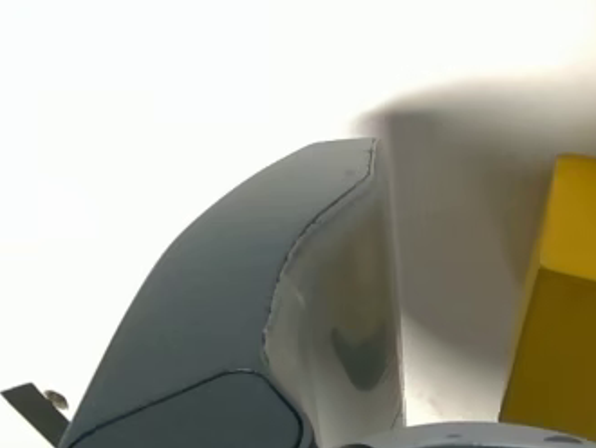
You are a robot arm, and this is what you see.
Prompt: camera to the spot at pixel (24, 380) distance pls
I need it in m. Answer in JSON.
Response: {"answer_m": 0.260}

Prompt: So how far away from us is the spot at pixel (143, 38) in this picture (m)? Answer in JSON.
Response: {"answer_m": 0.162}

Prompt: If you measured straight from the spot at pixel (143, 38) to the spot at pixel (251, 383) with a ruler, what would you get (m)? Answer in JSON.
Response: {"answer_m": 0.109}

